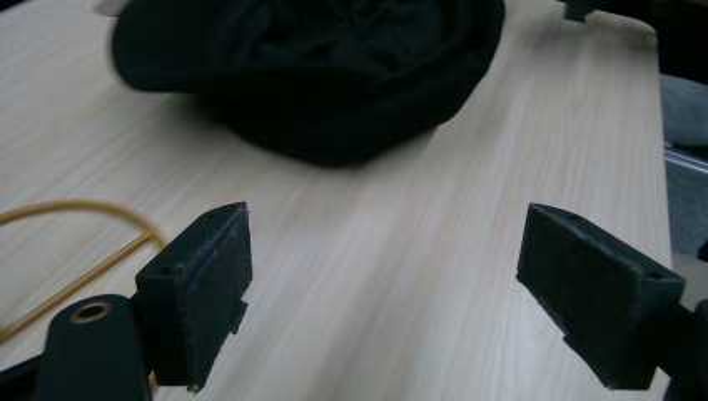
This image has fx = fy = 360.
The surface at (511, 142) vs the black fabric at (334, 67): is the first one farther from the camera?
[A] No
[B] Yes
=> B
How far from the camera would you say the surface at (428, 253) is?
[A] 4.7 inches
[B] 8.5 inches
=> B
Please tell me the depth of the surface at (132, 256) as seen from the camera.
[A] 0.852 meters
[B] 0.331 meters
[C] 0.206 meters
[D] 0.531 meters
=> C
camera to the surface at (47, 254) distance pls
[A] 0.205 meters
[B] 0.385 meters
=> A
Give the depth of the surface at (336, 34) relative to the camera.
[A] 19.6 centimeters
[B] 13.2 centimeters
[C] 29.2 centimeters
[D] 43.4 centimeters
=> C
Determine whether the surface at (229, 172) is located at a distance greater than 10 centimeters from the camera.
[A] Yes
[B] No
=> A
